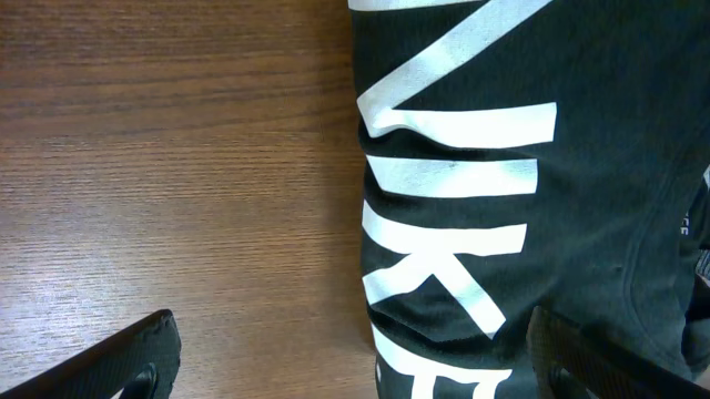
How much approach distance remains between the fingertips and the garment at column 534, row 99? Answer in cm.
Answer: Approx. 6.0 cm.
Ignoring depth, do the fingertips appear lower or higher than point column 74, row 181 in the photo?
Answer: In the photo, the fingertips appear lower than point column 74, row 181.
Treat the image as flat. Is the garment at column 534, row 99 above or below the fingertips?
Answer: In the image, the garment at column 534, row 99 is above the fingertips.
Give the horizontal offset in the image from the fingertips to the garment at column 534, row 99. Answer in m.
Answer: 0.064 m right, approximately.
